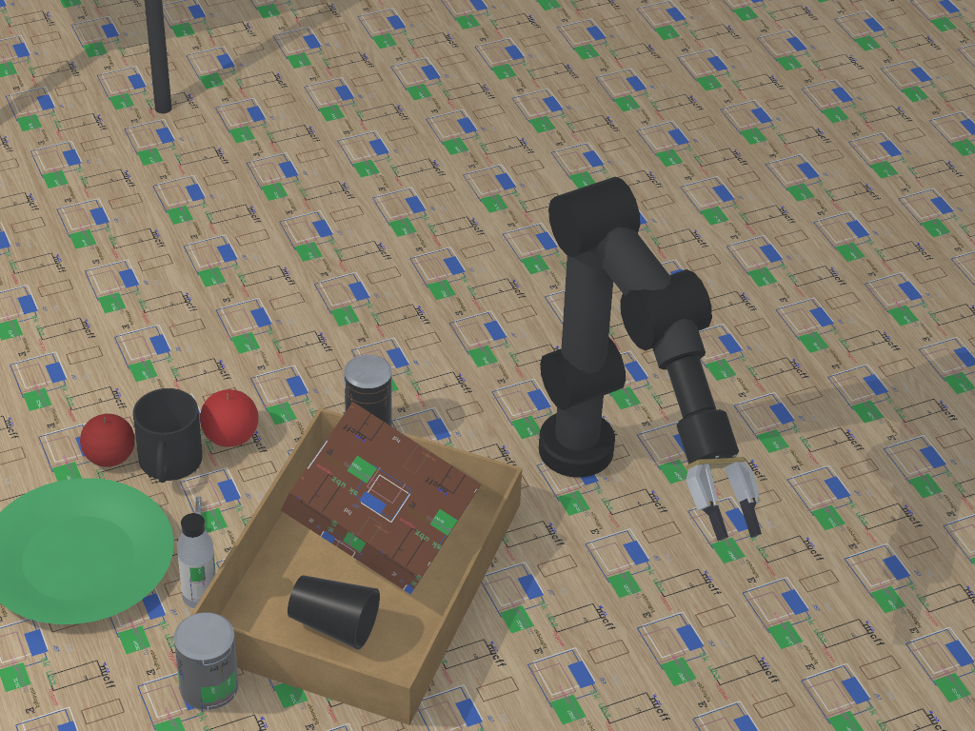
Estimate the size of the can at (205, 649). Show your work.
True size ≈ 12.5 cm
Endpoints: (202, 613), (210, 709)
Size in pixels = √((210 − 202)² + (709 − 613)²) = 96 px
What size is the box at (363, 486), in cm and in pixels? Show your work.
True size ≈ 19.9 cm
Endpoints: (315, 455), (445, 539)
Size in pixels = √((445 − 315)² + (539 − 455)²) = 155 px
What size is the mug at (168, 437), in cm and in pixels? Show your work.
True size ≈ 12.7 cm
Endpoints: (162, 388), (174, 479)
Size in pixels = √((174 − 162)² + (479 − 388)²) = 92 px
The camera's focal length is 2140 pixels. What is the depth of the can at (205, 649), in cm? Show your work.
Depth = focal length × true size ÷ size in pixels = 2140 × 12.5 ÷ 96 = 278.6 cm
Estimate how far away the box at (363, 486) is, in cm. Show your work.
Depth = focal length × true size ÷ size in pixels = 2140 × 19.9 ÷ 155 = 274.7 cm
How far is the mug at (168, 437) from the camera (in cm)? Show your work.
Depth = focal length × true size ÷ size in pixels = 2140 × 12.7 ÷ 92 = 295.4 cm
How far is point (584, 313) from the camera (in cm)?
279.5
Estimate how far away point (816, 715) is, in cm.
270.4
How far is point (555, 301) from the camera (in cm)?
324.4
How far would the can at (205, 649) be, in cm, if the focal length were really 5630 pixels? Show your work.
Depth = focal length × true size ÷ size in pixels = 5630 × 12.5 ÷ 96 = 733.1 cm
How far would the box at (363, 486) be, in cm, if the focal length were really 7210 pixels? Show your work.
Depth = focal length × true size ÷ size in pixels = 7210 × 19.9 ÷ 155 = 925.7 cm
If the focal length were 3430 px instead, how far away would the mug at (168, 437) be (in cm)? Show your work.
Depth = focal length × true size ÷ size in pixels = 3430 × 12.7 ÷ 92 = 473.5 cm
